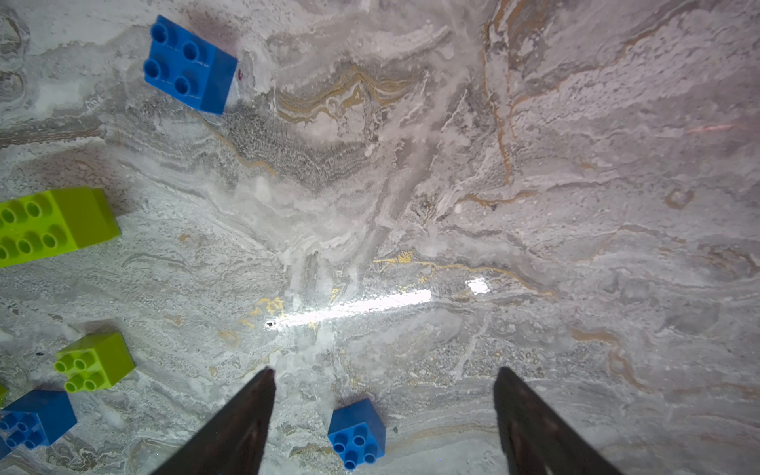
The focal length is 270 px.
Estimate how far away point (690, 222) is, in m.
0.158
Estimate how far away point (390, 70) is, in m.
0.150
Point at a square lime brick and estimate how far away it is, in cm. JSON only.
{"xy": [93, 361], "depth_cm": 19.0}
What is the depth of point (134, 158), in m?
0.172
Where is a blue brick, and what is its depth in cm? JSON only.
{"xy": [188, 68], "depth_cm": 13.7}
